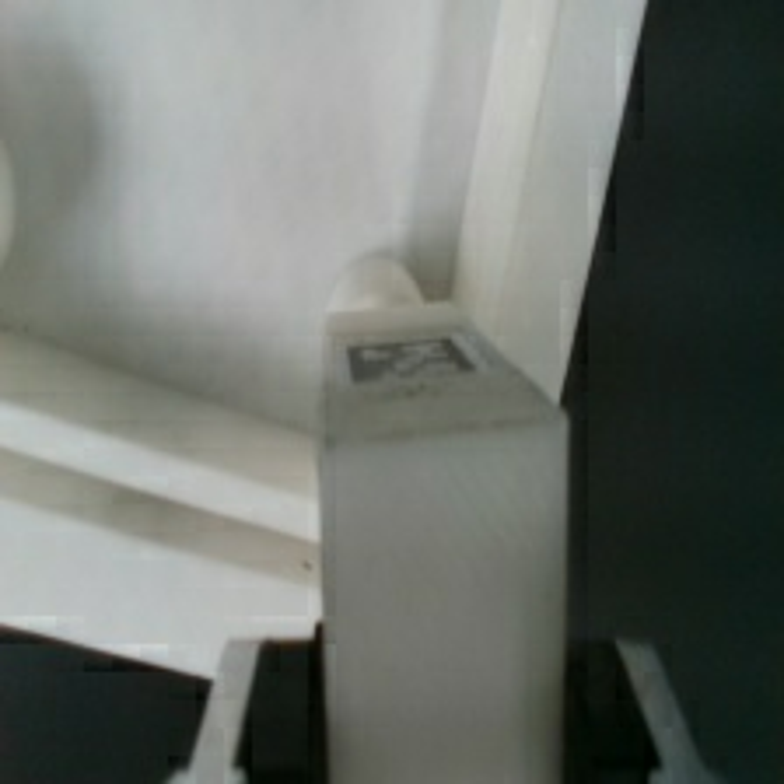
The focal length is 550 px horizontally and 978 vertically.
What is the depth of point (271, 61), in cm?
14.5
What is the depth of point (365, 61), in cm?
14.8
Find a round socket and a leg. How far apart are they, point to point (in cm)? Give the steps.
Round socket: at (379, 274), depth ≈ 15.4 cm
Leg: at (439, 526), depth ≈ 6.6 cm
Gap across the image ≈ 2.9 cm
Depth gap = 15.4 - 6.6 = 8.8 cm
Total distance = √(gap across the image² + depth gap²) = √(2.9² + 8.8²) = 9.3 cm
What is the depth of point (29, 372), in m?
0.142
